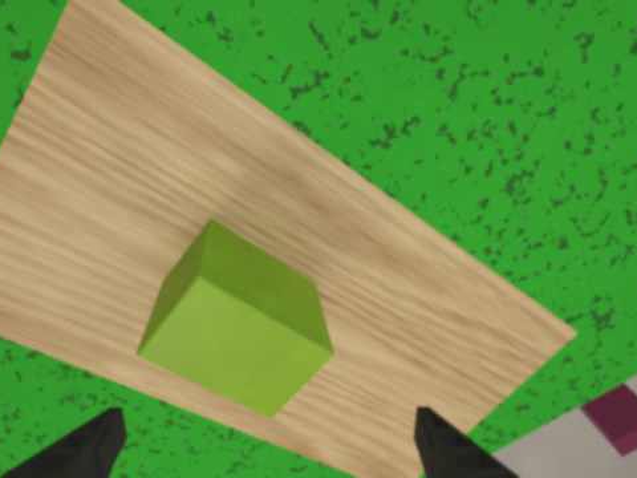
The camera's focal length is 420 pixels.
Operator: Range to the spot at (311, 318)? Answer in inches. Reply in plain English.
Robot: Seen from the camera, the spot at (311, 318) lies at a depth of 9.1 in.
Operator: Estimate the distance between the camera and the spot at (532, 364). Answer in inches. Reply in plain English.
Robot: As far as I can tell, the spot at (532, 364) is 13.4 in from the camera.
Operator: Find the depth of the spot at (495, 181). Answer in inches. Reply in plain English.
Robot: The scene depth at the spot at (495, 181) is 10.4 in.
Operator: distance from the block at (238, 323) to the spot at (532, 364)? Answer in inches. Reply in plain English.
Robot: Measured in 3D, the distance from the block at (238, 323) to the spot at (532, 364) is 10.2 in.
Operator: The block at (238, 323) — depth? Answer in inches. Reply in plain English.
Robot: The distance from the camera to the block at (238, 323) is 7.8 in.
